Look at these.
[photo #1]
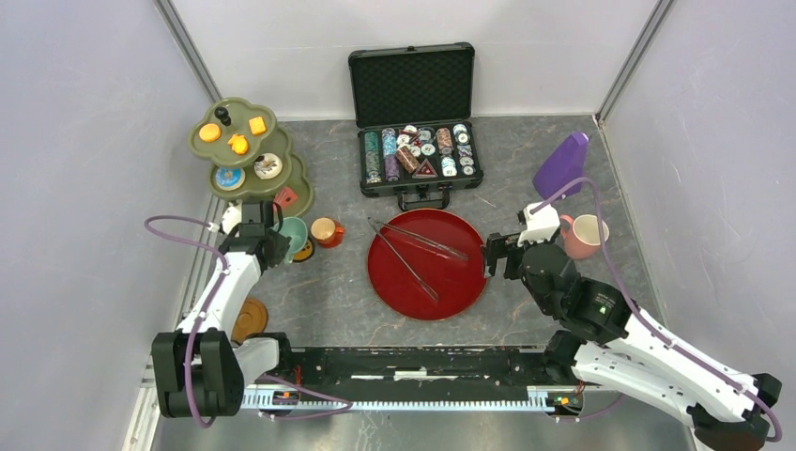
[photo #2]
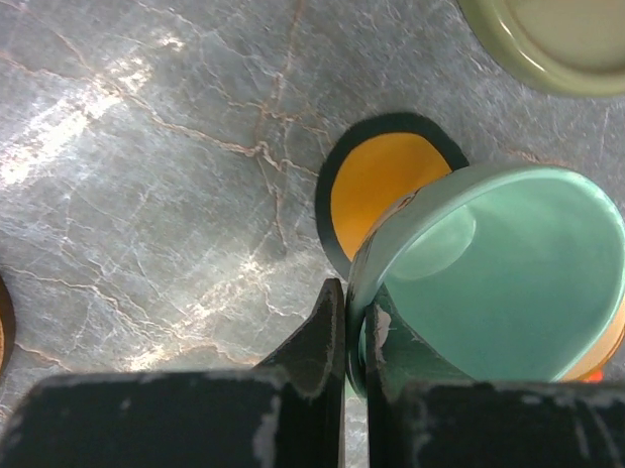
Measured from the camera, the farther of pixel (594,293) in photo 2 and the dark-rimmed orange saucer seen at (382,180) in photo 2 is the dark-rimmed orange saucer seen at (382,180) in photo 2.
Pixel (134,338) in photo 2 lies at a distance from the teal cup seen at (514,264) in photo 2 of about 6.5 inches.
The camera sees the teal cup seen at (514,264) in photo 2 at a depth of 6.2 inches.
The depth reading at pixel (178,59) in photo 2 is 6.7 inches.
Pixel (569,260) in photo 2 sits 5.6 inches from the camera.
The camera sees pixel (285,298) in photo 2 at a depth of 8.3 inches.
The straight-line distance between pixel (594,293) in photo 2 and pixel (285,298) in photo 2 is 5.1 inches.
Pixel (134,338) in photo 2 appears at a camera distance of 7.9 inches.
